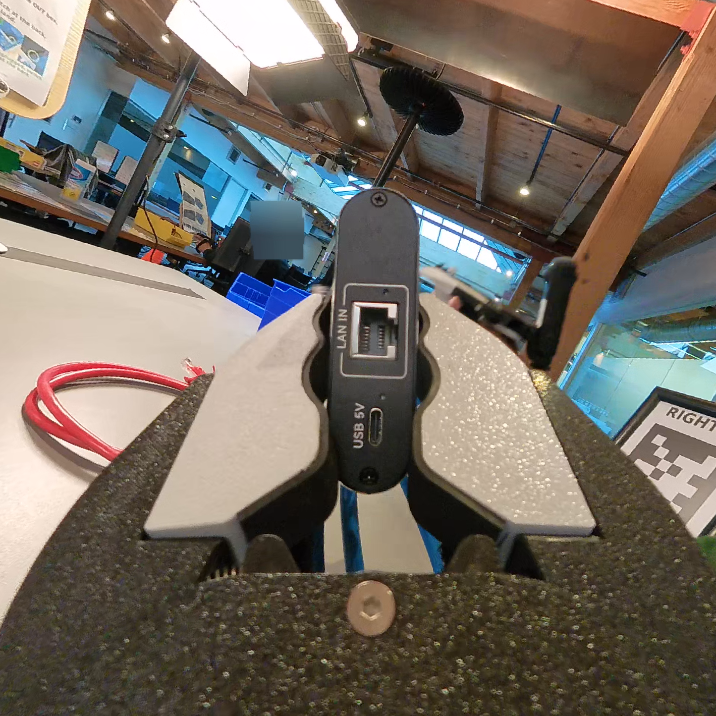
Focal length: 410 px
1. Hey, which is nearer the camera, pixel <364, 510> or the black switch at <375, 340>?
black switch at <375, 340>
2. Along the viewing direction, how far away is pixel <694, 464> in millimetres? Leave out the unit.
635
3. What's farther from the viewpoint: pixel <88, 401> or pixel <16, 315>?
pixel <16, 315>
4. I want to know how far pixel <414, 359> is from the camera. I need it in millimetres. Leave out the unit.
100
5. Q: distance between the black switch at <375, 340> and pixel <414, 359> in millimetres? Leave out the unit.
11
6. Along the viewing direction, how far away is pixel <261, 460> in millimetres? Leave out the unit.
75
